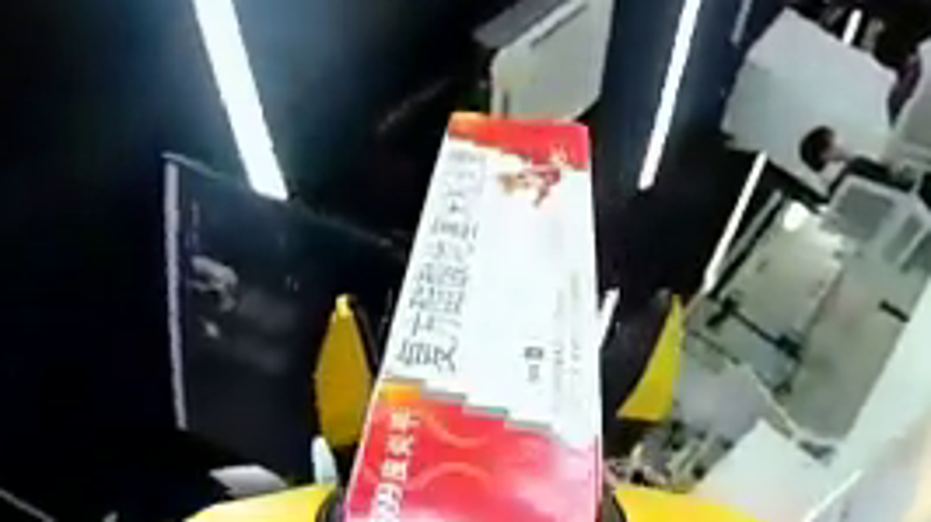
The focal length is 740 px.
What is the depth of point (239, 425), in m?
1.137
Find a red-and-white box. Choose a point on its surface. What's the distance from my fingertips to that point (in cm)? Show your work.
Where the fingertips would meet: at (533, 470), depth ≈ 12.8 cm
Red-and-white box: at (474, 502), depth ≈ 10.6 cm
Ahead = object depth − fingertip depth = 10.6 − 12.8 = -2.2 cm
Right of the fingertips ≈ -1.1 cm
Down from the fingertips ≈ -0.4 cm
Straight-line distance = √(ahead² + right² + down²) = √((-2.2)² + (-1.1)² + (-0.4)²) = 2.5 cm
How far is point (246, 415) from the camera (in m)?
1.113
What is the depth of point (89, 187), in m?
2.195
